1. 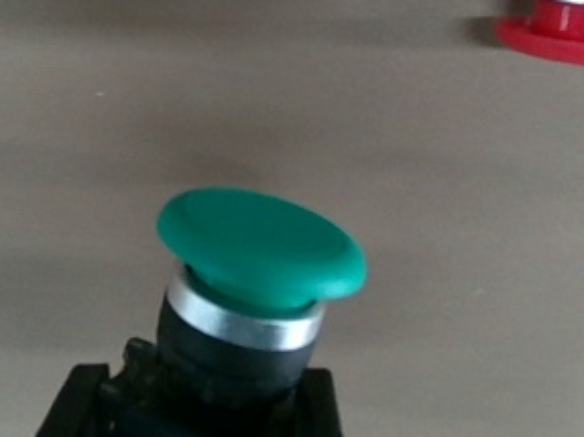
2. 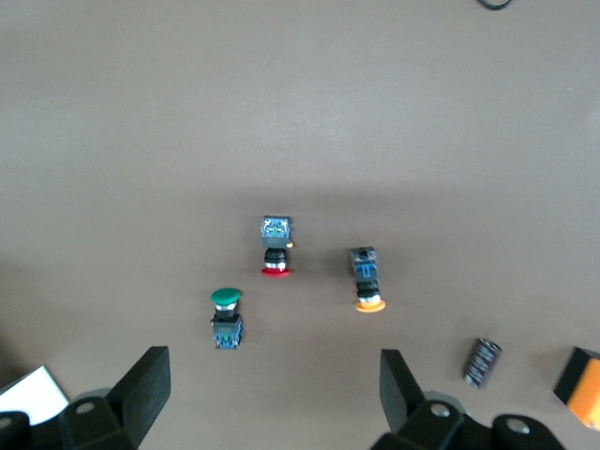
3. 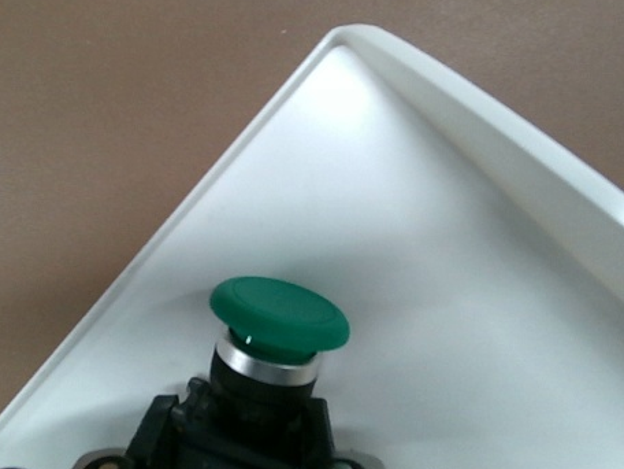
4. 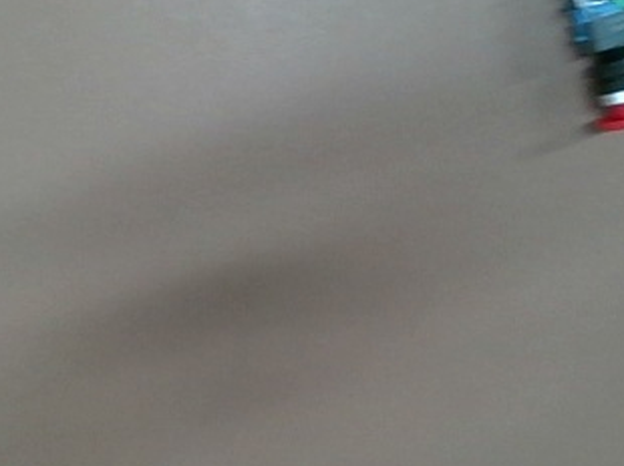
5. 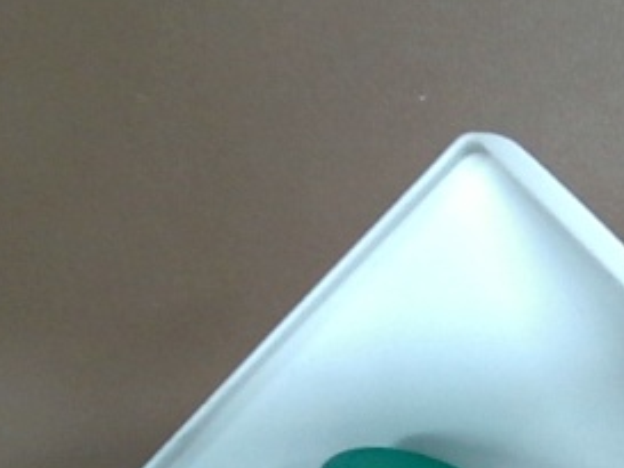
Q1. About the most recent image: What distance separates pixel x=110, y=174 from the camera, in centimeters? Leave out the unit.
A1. 29.9

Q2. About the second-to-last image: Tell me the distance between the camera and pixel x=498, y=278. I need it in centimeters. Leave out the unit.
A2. 42.0

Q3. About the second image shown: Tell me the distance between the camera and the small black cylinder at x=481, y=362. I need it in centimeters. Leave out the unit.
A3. 48.7

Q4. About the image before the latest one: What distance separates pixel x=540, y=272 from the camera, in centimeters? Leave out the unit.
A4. 42.0

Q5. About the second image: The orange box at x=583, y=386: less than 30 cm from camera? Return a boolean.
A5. False

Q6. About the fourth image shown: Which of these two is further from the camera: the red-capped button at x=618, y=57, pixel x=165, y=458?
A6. pixel x=165, y=458

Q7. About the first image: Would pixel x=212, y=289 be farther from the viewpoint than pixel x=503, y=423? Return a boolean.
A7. False

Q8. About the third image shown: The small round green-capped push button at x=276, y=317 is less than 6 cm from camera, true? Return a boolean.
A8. False

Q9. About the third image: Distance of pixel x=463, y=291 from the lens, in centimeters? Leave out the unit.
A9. 17.9

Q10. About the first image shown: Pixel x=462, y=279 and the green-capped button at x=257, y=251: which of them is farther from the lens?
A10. pixel x=462, y=279

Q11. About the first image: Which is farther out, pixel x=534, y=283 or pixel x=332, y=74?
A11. pixel x=534, y=283

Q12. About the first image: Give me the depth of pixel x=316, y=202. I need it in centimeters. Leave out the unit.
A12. 20.1

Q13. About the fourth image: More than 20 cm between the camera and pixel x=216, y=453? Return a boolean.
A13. True

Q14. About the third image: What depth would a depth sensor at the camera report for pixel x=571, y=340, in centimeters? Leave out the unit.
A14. 18.4

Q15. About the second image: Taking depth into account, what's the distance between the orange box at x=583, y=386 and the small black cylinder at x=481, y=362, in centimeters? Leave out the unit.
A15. 12.9

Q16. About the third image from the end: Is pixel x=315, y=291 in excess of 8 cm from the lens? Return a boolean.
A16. True

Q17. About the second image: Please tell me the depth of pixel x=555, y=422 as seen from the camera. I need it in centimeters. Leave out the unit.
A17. 52.2

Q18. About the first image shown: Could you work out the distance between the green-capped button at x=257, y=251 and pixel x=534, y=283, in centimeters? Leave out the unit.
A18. 10.4

